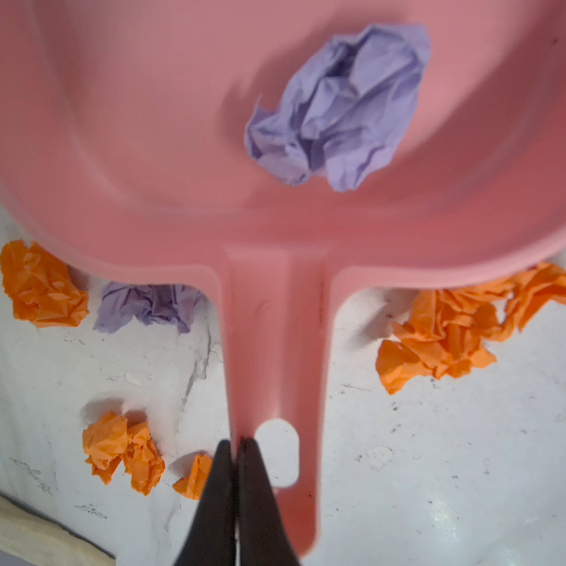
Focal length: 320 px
[request] Which way across the photo must the pink dustpan at pixel (107, 95) be dragged so that it reaches the lilac scrap at pixel (334, 130)? Pick right or left.
(A) left
(B) right
[reply] B
[request] In terms of width, is the lilac scrap at pixel (334, 130) larger than 0.5 inches?
(A) No
(B) Yes
[reply] B
[request] Is the orange scrap at pixel (453, 319) on the right-hand or left-hand side of the pink dustpan at pixel (107, 95) in this picture?
(A) right
(B) left
[reply] A
[request] If the orange scrap at pixel (453, 319) were slid to the pink dustpan at pixel (107, 95), which way would it move in the image, down or up?
(A) up
(B) down
[reply] A
